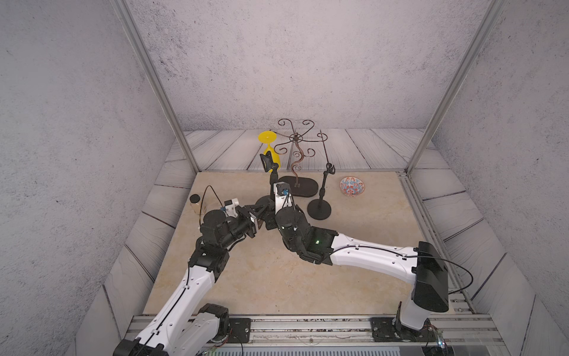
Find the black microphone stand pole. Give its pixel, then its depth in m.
(329, 167), 0.924 m
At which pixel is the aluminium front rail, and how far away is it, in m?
(266, 330), 0.757 m
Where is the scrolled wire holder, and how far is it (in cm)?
(297, 138), 92.0 cm
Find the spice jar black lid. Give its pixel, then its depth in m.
(195, 198), 1.001 m
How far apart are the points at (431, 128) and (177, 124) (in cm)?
117.8
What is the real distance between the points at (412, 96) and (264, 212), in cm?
82.2
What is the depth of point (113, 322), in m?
0.688
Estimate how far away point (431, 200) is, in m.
1.104
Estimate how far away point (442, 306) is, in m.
0.439
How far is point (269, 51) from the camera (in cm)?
83.0
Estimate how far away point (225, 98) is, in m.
0.963
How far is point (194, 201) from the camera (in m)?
0.989
